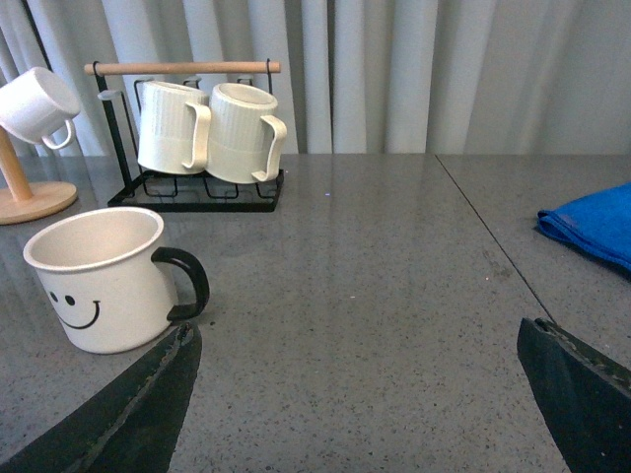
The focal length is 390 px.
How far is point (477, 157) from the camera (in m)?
0.704
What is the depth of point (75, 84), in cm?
68.6
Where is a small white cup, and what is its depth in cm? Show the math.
Location: (175, 112)
Endpoints: (171, 172), (177, 85)
Size in the image = sqrt((177 - 171)**2 + (172 - 85)**2) = 87 px
Actual size ~ 10.0 cm
Distance from the camera = focal length * actual size / size in the image = 390 * 10.0 / 87 = 44.8 cm
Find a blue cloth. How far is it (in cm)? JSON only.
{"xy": [595, 222], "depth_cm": 43.0}
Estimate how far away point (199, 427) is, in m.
0.250
